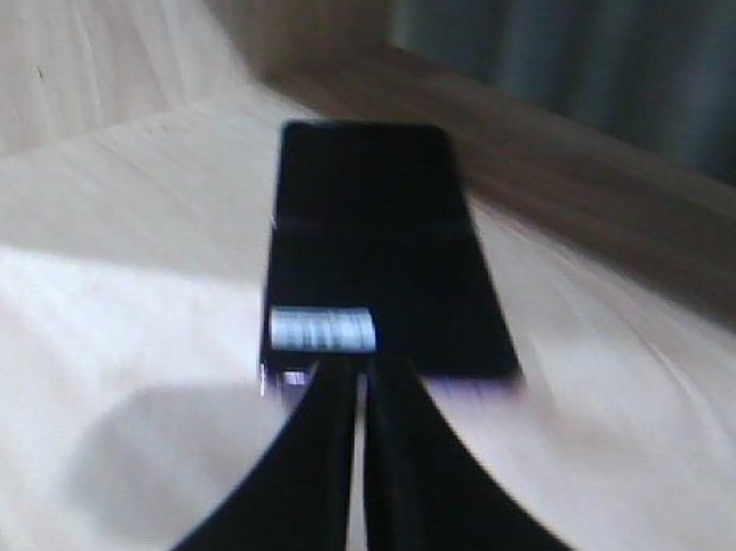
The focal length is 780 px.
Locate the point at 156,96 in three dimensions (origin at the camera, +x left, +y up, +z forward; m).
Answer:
(0.095, 0.081, 0.352)

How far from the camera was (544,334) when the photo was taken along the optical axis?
0.267 m

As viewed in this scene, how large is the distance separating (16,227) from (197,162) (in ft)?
0.242

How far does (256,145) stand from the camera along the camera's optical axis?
0.337m

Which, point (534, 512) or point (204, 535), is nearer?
point (204, 535)

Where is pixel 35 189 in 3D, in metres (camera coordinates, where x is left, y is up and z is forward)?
(0.134, 0.035, 0.319)

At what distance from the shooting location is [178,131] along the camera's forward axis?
0.347m

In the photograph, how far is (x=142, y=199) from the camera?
1.025 feet

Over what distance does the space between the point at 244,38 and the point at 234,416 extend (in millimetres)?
210

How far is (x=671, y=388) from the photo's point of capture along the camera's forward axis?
25.2 centimetres

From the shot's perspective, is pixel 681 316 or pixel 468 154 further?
pixel 468 154

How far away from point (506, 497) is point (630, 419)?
171 mm

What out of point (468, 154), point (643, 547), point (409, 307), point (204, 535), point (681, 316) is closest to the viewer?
point (204, 535)

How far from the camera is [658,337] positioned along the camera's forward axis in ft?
0.889

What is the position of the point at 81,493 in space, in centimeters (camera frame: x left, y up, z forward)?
(7.2, -5.5, 20.4)

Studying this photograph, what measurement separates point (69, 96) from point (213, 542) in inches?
11.87

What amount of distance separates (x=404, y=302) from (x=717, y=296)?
123mm

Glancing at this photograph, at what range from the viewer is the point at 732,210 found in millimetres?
346

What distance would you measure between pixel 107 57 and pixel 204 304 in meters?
0.134

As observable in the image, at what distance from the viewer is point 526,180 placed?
13.85 inches

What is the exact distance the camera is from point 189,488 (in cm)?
20.3

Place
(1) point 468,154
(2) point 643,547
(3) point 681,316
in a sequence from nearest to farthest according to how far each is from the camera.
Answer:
(2) point 643,547
(3) point 681,316
(1) point 468,154
